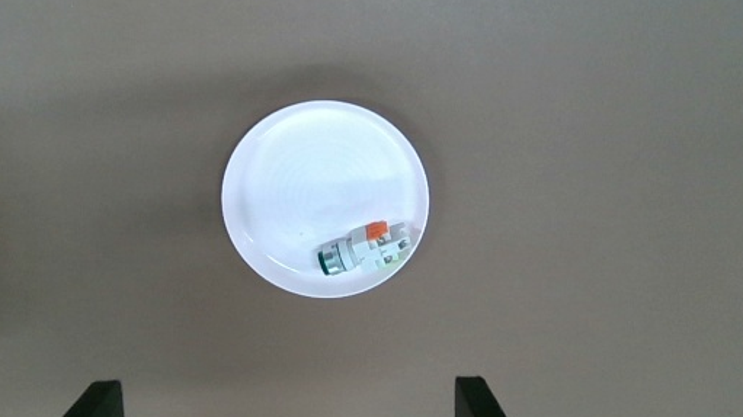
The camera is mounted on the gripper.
Estimate the distance from the fingertips to the pink plate @ (294, 160). Answer in mm.
Answer:
351 mm
